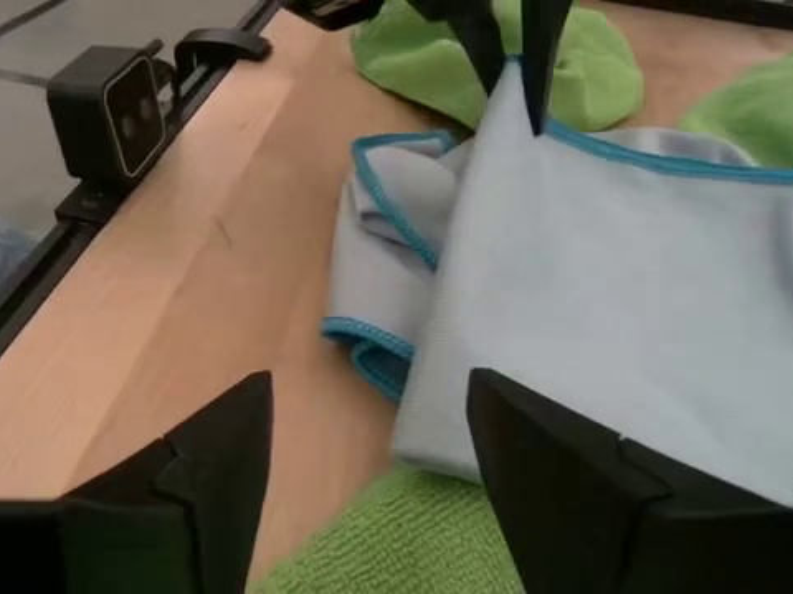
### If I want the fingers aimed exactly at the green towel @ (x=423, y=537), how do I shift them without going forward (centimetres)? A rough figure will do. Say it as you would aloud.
Two centimetres right, then five centimetres down.

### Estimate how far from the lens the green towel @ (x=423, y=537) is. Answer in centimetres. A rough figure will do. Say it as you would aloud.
Thirteen centimetres.

